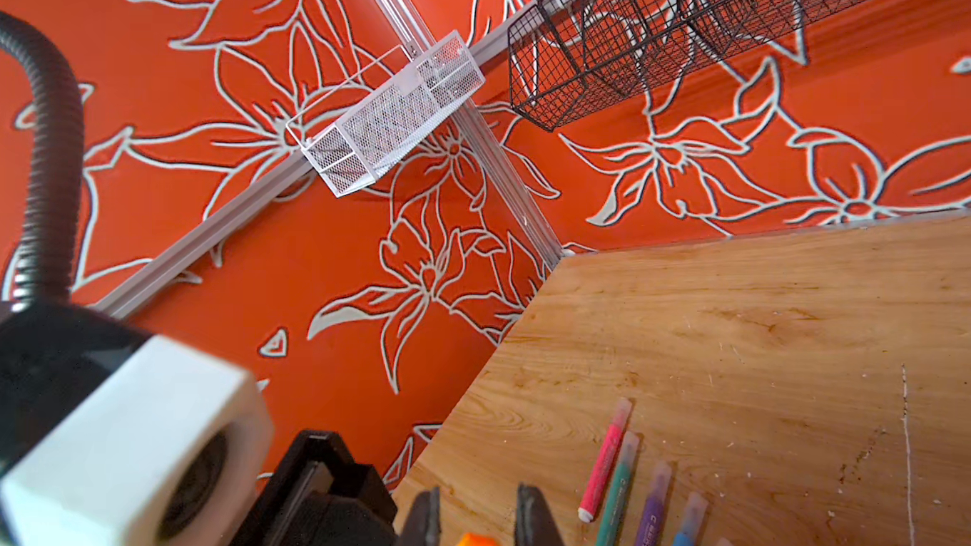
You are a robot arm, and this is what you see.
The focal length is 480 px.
<question>From the camera's view, which side of the gripper, left or right, is opposite the side the purple pen at [653, 515] is on?</question>
<answer>left</answer>
<question>Which direction, right or left, do you sweep the pink-red pen at [596, 486] to get it farther from the gripper, as the camera sees it?</question>
<answer>right</answer>
<question>A gripper heading camera-right to come level with the purple pen at [653, 515] halts here. Which error is this, stopped short or overshot?</question>
<answer>stopped short</answer>
